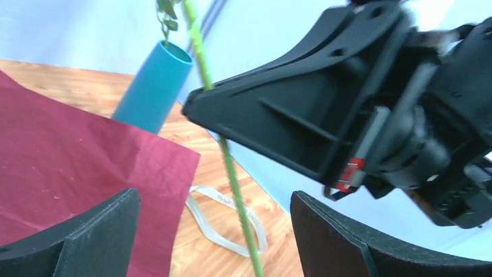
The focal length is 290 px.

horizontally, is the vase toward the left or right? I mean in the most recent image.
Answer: left
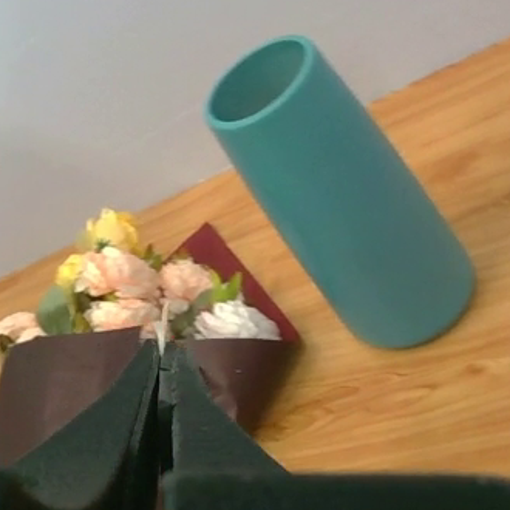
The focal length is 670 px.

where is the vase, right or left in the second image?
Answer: right
